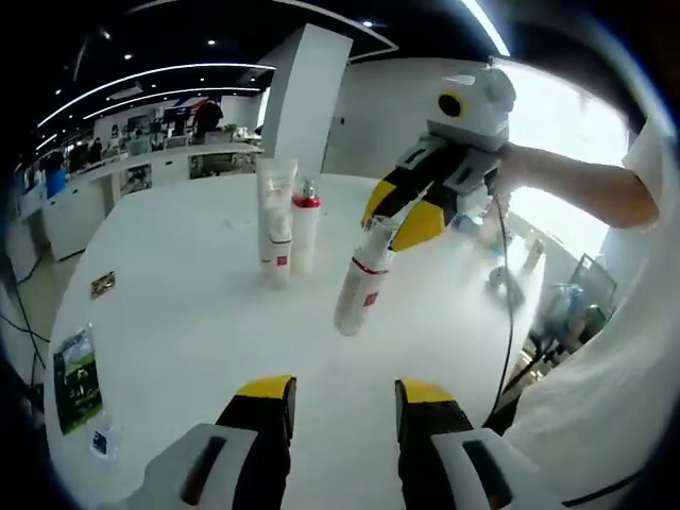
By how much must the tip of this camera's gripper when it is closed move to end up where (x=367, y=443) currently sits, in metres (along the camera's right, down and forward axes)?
(0.022, 0.114, 0.055)

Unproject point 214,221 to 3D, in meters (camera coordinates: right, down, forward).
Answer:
(-0.331, -0.140, 0.474)

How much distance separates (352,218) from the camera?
64.9cm

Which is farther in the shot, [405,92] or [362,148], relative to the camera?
[362,148]

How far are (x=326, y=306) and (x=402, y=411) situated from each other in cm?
25.5

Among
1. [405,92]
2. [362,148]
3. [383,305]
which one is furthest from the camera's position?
[362,148]

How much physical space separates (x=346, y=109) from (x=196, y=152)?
7.404ft

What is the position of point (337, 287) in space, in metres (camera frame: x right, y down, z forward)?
(-0.017, 0.016, 0.374)

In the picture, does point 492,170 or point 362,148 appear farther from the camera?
point 362,148

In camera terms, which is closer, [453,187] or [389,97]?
[453,187]

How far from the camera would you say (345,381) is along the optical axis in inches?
9.31

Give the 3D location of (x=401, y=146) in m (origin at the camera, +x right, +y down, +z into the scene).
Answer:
(0.654, -1.621, 2.368)

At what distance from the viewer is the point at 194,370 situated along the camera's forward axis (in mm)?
195

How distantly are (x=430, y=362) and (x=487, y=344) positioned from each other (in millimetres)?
139

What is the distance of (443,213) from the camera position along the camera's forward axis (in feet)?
0.51

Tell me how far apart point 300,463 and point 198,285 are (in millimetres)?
290

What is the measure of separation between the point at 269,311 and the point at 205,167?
3.18 meters

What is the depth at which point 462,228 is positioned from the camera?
870 millimetres

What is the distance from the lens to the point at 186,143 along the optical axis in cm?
238.7

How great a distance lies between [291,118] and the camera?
203.8 cm

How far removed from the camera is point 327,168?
3.30 meters

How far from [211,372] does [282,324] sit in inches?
4.49

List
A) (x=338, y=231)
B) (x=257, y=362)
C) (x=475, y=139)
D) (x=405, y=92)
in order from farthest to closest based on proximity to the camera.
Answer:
(x=405, y=92) > (x=338, y=231) > (x=257, y=362) > (x=475, y=139)

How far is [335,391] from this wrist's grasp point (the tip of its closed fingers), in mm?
124

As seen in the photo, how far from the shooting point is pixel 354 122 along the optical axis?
268.9 cm

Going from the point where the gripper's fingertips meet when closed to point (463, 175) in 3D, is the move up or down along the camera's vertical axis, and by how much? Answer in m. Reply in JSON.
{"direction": "up", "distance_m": 0.134}

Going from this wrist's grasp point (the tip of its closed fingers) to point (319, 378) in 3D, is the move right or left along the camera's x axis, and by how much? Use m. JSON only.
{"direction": "left", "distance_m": 0.029}
